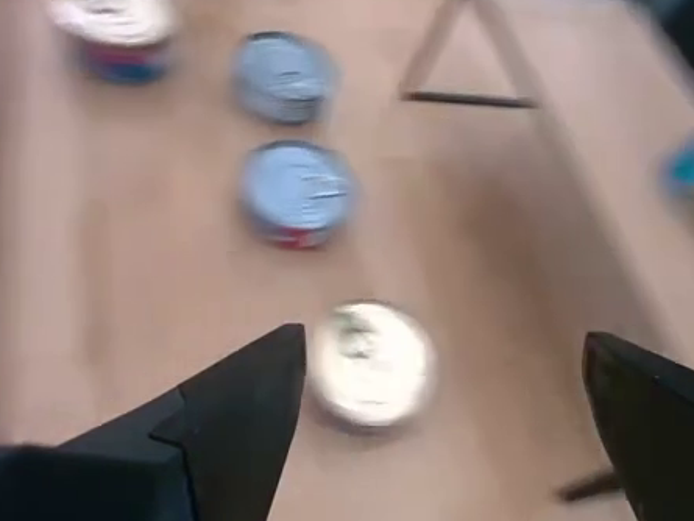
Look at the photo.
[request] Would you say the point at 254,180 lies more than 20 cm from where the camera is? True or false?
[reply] True
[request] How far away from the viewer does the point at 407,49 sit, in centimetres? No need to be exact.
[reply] 57 cm
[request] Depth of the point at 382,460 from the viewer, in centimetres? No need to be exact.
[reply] 34 cm
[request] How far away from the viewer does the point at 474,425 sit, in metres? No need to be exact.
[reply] 0.37 m
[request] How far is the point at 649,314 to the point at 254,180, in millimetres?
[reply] 283 mm
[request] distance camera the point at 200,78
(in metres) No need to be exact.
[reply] 0.46 m
